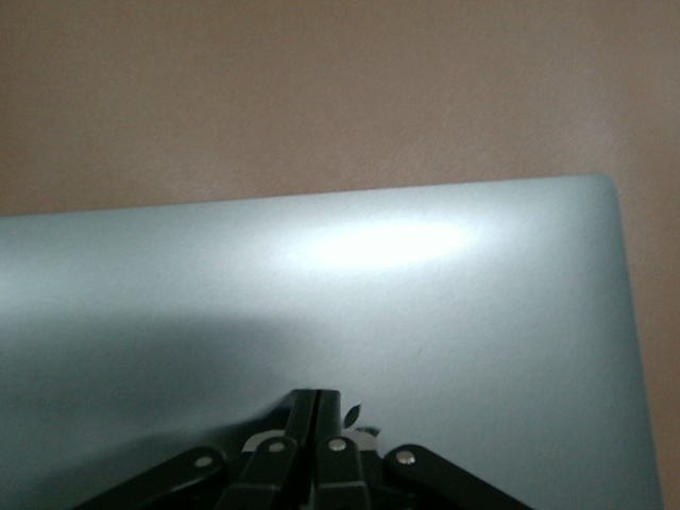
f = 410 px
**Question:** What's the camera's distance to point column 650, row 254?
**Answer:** Maybe 213 millimetres.

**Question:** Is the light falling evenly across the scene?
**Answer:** No, there is a bright glare near the top of the shiny surface and a dark shadow at the lower left.

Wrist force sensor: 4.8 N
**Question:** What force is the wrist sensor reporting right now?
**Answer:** The wrist force sensor is reading 4.8 N.

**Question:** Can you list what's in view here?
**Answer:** A silver laptop lies on a brown surface, with a black gripper at the bottom edge.

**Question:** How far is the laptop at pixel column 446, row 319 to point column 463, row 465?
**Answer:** My estimate is 63 millimetres.

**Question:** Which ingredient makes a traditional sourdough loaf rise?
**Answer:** A sourdough starter

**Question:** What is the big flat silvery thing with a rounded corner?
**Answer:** A closed laptop

